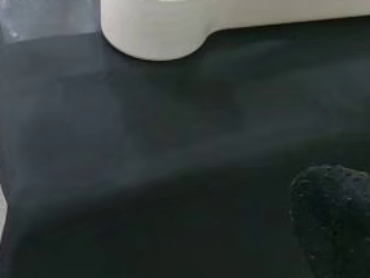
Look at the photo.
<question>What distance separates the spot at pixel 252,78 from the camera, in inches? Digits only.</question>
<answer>10.1</answer>
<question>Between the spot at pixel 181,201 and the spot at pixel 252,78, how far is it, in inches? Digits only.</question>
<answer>2.9</answer>
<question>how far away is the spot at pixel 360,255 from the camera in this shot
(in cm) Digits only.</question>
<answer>8.3</answer>
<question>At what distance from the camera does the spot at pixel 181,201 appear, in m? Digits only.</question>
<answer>0.220</answer>
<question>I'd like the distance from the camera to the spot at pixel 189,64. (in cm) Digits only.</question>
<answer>25.6</answer>
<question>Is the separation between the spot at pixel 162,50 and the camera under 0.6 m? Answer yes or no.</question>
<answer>yes</answer>
